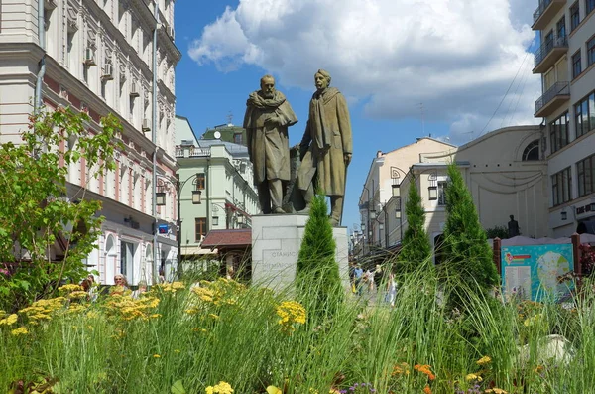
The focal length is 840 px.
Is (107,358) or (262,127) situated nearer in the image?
(107,358)

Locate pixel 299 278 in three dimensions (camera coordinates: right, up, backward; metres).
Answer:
(0.02, -0.60, -6.16)

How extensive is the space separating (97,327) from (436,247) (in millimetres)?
4184

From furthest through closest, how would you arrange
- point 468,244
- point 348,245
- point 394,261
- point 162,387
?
1. point 348,245
2. point 468,244
3. point 394,261
4. point 162,387

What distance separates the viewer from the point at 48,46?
29203 mm

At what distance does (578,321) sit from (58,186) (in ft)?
22.2

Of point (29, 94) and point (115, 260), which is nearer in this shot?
point (29, 94)

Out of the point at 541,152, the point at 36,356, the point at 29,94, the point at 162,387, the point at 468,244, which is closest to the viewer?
the point at 162,387

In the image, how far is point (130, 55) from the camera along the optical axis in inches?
1651

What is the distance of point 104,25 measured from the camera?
36.9 meters

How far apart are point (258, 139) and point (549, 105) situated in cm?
3351

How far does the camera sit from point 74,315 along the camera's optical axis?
5996mm

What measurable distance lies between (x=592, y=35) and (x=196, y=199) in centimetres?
1893

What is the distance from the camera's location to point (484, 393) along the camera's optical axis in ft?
17.0

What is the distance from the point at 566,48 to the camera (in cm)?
4138

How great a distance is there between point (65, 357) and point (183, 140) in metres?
75.5

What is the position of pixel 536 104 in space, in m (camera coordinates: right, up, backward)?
(13.38, 5.15, -46.84)

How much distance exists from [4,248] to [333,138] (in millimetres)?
5831

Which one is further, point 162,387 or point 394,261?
point 394,261

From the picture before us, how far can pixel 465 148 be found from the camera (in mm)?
51625

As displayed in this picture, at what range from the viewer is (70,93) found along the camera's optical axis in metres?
31.4

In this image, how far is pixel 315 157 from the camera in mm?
13414

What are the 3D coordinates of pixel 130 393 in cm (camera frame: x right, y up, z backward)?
(-88, -104, -443)
